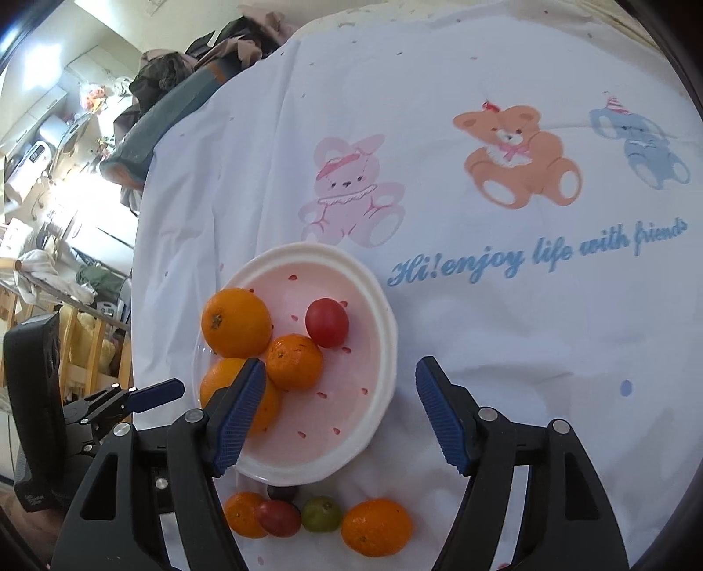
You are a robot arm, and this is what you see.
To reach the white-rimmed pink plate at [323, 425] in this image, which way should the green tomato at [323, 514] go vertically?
up
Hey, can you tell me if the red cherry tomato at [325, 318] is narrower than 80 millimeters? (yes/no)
yes
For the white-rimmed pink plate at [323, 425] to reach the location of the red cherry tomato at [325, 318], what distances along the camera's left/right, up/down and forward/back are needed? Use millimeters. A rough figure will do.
2 right, 80 up, 10 forward
